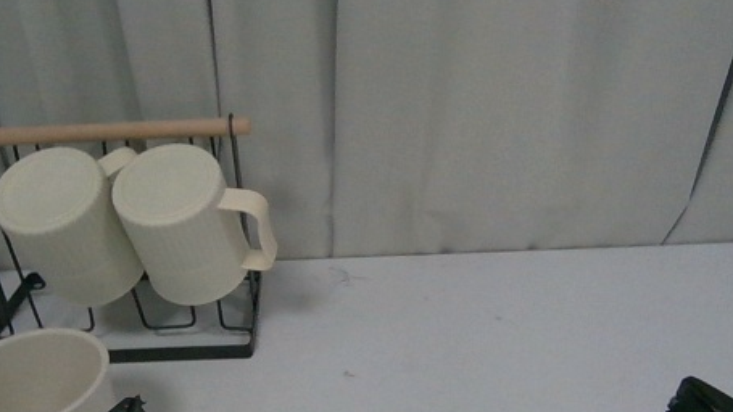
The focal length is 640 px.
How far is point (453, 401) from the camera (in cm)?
47.4
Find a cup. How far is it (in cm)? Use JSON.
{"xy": [33, 390], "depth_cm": 41.9}
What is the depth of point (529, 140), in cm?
57.0
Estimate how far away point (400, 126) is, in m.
0.553
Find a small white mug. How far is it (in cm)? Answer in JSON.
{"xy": [50, 200], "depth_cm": 42.4}
